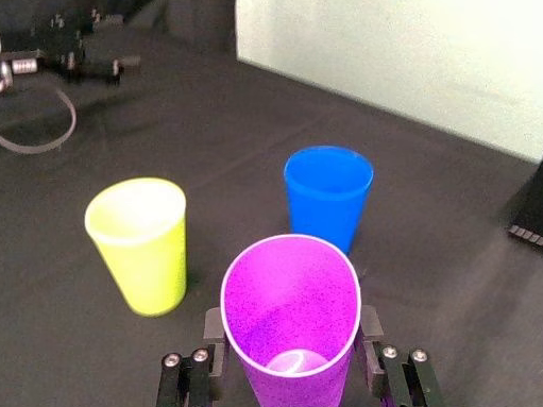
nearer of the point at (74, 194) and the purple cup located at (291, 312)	The purple cup located at (291, 312)
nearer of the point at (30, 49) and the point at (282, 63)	The point at (30, 49)
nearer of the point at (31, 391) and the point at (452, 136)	The point at (31, 391)
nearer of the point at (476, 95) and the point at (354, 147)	The point at (354, 147)
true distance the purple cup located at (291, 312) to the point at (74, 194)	0.308 m
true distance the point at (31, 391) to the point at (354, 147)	0.387 m
